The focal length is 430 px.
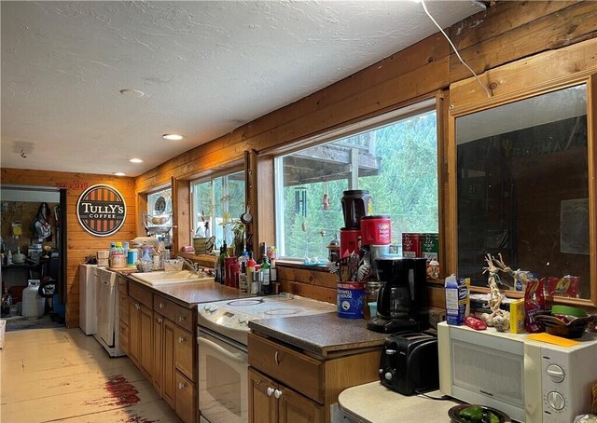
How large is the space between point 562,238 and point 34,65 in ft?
7.75

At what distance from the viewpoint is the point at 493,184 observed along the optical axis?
61.2 inches

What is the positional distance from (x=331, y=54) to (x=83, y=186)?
490 cm

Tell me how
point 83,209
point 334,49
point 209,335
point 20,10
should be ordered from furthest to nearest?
1. point 83,209
2. point 209,335
3. point 334,49
4. point 20,10

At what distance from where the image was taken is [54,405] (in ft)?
10.3

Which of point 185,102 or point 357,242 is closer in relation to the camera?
point 357,242

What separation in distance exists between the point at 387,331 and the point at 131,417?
7.11ft

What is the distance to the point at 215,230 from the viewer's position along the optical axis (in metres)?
4.36

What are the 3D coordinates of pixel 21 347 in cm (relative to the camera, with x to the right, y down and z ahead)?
(-307, 150, 477)

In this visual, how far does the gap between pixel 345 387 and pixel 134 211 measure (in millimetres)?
5335

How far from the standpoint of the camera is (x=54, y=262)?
6969 mm

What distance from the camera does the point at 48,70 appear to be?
214 cm

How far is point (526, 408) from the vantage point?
115 cm

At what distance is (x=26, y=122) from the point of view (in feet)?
10.3

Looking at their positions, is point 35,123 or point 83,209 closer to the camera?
point 35,123

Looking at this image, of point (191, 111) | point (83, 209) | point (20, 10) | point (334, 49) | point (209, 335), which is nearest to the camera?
point (20, 10)

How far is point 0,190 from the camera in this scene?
20.9 ft

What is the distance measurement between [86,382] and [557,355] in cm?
371

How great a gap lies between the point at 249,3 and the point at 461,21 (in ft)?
2.69

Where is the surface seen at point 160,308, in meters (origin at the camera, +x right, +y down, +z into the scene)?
(-0.99, 0.70, 3.09)

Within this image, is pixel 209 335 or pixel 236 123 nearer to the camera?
pixel 209 335

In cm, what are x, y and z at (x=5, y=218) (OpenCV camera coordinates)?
(-518, 12, 760)

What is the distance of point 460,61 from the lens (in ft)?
5.50
